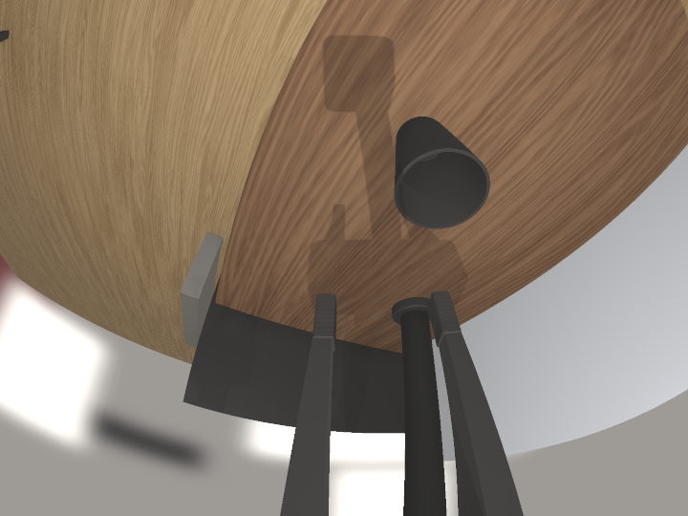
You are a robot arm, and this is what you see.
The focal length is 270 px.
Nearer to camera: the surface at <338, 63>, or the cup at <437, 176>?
the surface at <338, 63>
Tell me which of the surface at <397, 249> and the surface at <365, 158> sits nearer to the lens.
the surface at <365, 158>
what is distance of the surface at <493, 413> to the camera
0.517 m
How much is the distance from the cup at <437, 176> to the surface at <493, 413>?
0.601 m
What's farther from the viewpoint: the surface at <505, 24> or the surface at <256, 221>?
the surface at <256, 221>
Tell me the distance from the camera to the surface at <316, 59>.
0.200 m
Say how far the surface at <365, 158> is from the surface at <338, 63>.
0.109 m
